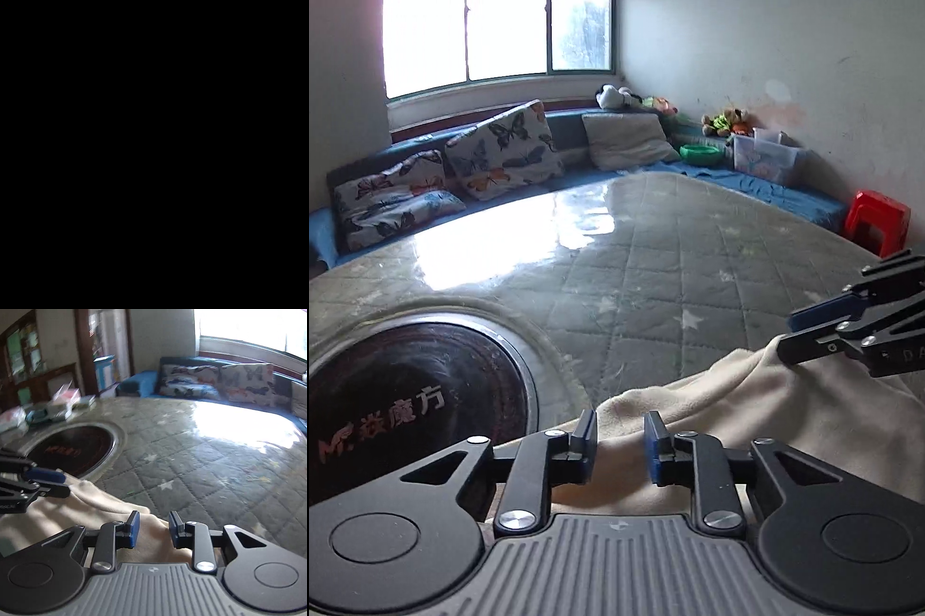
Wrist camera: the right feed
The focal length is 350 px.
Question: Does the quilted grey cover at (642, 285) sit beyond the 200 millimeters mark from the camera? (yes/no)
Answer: yes

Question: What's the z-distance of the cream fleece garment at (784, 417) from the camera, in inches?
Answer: 6.9 inches

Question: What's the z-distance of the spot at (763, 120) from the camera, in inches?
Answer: 77.8 inches

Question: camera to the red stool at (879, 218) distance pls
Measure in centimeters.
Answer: 133.0 centimeters

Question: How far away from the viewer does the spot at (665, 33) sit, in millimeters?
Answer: 2219 millimeters

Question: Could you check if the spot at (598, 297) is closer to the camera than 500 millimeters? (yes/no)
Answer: yes

